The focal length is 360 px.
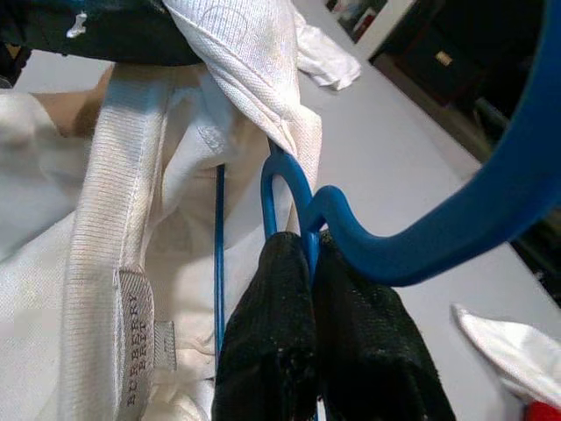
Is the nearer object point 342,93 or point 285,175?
point 285,175

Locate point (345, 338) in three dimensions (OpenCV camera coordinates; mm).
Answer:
(12, 23, 61)

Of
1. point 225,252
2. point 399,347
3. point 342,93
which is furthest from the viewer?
point 342,93

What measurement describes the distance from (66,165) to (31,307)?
9.0 cm

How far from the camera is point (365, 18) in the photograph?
1.226m

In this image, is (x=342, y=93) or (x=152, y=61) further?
(x=342, y=93)

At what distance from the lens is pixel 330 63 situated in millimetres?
591

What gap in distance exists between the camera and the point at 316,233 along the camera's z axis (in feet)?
0.284

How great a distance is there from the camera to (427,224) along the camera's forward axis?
0.195 feet

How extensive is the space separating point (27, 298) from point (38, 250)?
0.025 metres

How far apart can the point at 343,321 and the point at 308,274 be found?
14 millimetres

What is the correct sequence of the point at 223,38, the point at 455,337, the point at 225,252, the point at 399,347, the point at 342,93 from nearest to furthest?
the point at 399,347 → the point at 223,38 → the point at 225,252 → the point at 455,337 → the point at 342,93

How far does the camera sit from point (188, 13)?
0.091 metres

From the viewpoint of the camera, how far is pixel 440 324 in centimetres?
35.8

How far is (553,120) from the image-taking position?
0.060 m

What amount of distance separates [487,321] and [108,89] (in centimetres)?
43.7

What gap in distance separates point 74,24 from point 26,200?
145 millimetres

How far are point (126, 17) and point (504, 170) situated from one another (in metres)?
0.096

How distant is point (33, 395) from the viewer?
5.98 inches

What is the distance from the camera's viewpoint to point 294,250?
0.080 m

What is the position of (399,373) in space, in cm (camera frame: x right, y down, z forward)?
(1.9, 2.6, 5.5)

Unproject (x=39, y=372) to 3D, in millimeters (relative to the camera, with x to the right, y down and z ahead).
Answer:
(-104, 74, 157)

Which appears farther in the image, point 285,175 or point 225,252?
point 225,252
